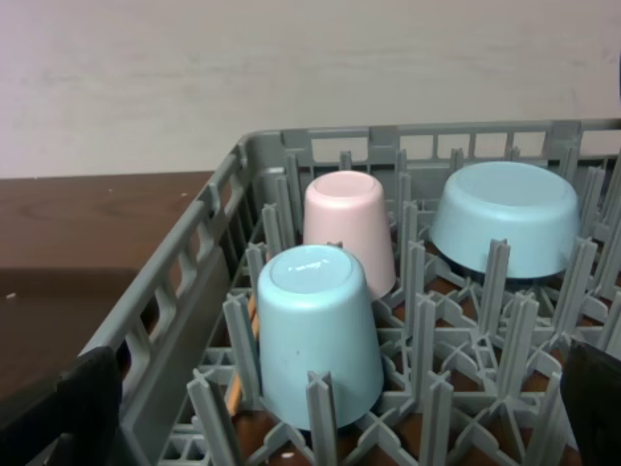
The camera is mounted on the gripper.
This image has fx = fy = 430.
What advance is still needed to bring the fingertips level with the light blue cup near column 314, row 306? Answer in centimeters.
10.0 cm
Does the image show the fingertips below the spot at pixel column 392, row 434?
No
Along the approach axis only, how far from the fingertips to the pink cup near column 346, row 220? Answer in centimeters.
19.8 cm
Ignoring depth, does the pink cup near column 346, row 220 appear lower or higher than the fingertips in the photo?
Higher
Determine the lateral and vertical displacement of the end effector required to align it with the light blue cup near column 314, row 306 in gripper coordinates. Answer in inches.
Left by 0.6 in, down by 2.0 in
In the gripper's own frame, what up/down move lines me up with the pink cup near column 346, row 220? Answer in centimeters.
Down by 4.8 cm
